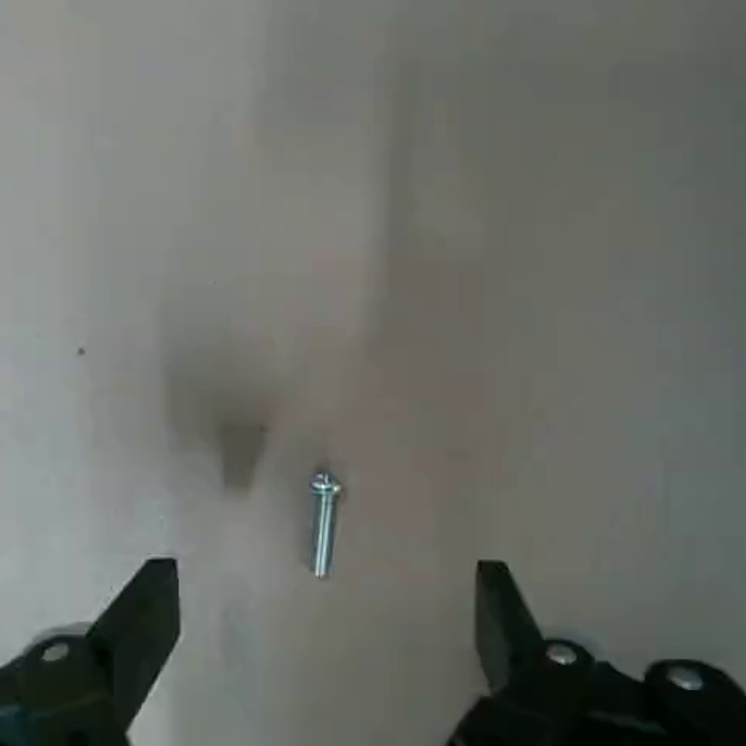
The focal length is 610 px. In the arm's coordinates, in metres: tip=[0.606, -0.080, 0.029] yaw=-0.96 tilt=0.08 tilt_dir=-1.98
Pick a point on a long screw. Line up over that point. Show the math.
Long screw: pixel (324, 526)
Going straight down, the gripper lands at: (332, 527)
Offset right in the picture ≈ -0.003 m
Offset up in the picture ≈ 0.001 m
Picture right, in the arm's axes = (cos(yaw), sin(yaw)) = (cos(-0.96), sin(-0.96)) = (0.574, -0.819)
Picture up, in the arm's axes = (-sin(yaw), cos(yaw)) = (0.819, 0.574)
Move = offset right * picture right + offset up * picture up = -0.003 * (0.574, -0.819) + 0.001 * (0.819, 0.574) = (-0.001, 0.003) m
Target = tip + move = (0.606, -0.080) + (-0.001, 0.003) = (0.605, -0.077) m
Length of the move = sqrt((-0.001)^2 + 0.003^2) = 0.003 m
Lined up before the move (within 0.02 m)? 0.003 < 0.02, so yes
